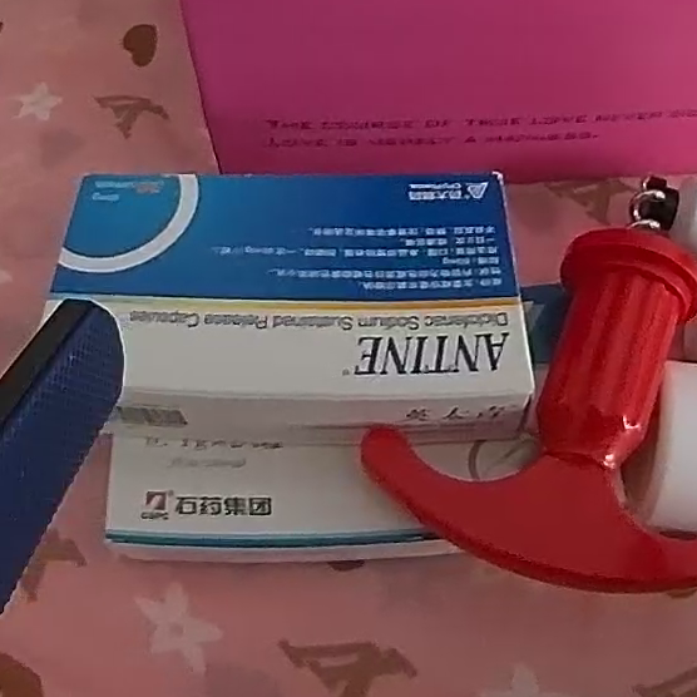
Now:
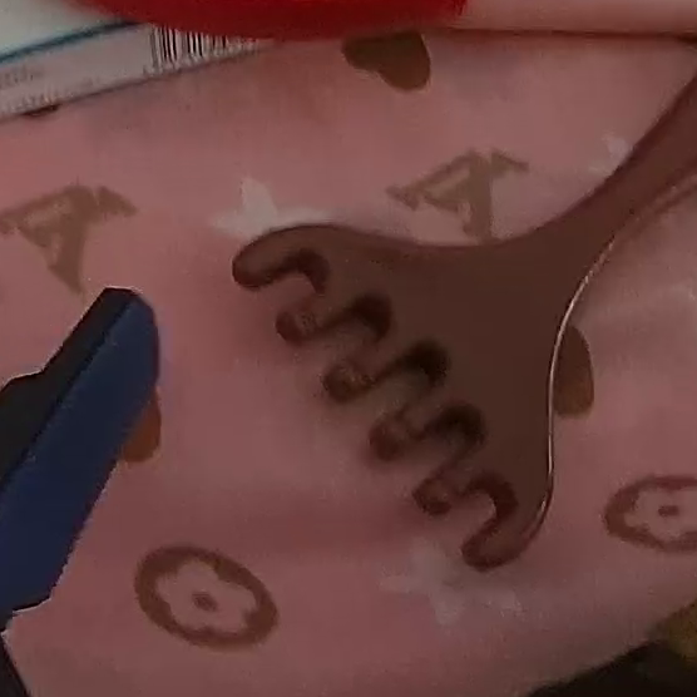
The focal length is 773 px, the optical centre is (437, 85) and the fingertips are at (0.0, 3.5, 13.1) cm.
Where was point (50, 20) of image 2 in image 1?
[369, 510]
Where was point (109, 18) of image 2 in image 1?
[426, 525]
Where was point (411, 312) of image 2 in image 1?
out of view
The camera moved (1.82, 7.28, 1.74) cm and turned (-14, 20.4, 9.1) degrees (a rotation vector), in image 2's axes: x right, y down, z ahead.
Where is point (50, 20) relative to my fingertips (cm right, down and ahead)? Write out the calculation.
In image 1: (369, 510)
Lens distortion: too large to triangulate
Estimated depth ≈ 13.6 cm
Right of the camera ≈ -7.5 cm
Down from the camera ≈ -1.3 cm
From the fingertips = (right, down, depth) − fingertips = (-7.5, -1.3, 13.6) − (0.0, 3.5, 13.1) = (-7.5, -4.8, 0.5) cm
Is that point where the fingertips would close? no
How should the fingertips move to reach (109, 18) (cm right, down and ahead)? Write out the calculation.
In image 1: (426, 525)
Lens distortion: too large to triangulate
Estimated depth ≈ 13.9 cm
Right of the camera ≈ -6.3 cm
Down from the camera ≈ -1.3 cm
From the fingertips = (right, down, depth) − fingertips = (-6.3, -1.3, 13.9) − (0.0, 3.5, 13.1) = (-6.3, -4.8, 0.8) cm
Is that point where the fingertips would close? no
